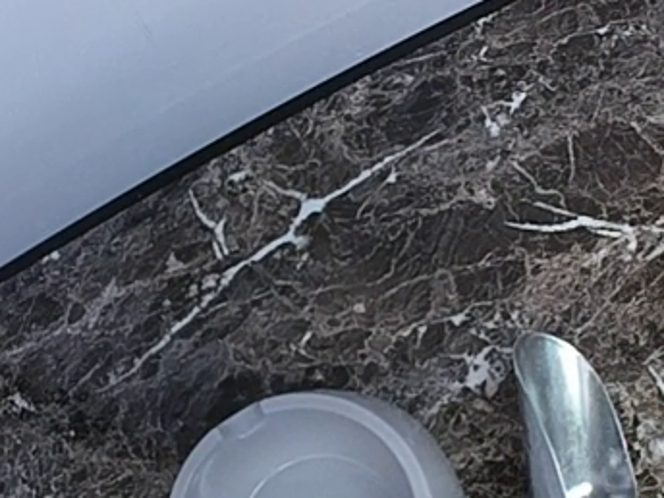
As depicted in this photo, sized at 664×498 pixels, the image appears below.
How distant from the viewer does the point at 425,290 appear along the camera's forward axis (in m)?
0.394

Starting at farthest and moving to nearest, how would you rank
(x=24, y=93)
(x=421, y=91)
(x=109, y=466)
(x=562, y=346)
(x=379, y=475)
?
1. (x=421, y=91)
2. (x=24, y=93)
3. (x=109, y=466)
4. (x=379, y=475)
5. (x=562, y=346)

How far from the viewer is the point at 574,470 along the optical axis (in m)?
0.277

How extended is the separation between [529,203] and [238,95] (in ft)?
0.776

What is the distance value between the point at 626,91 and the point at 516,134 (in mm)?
87

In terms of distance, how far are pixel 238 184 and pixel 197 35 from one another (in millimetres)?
112

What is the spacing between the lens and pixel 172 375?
414 millimetres

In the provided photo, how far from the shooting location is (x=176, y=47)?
447mm

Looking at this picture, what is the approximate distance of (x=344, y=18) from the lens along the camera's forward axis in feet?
1.590

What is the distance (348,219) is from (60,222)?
0.831ft

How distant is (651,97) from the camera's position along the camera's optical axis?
412mm

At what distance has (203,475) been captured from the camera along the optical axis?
328 mm

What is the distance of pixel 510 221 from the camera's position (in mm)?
400

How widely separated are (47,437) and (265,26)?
33.2 cm

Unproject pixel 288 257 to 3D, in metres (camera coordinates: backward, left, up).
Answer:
(-0.434, 0.028, -0.006)

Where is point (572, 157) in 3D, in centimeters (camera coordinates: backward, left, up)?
(-40.9, -15.6, 5.9)

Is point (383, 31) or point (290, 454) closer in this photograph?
point (290, 454)

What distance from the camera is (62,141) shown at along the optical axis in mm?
466

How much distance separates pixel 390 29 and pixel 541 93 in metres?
0.138

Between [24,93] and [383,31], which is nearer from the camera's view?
[24,93]

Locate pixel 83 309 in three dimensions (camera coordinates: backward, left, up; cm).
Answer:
(-46.2, 18.2, -4.5)

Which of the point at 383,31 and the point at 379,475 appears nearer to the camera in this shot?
the point at 379,475

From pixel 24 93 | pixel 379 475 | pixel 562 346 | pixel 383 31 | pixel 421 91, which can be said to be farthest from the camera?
pixel 383 31
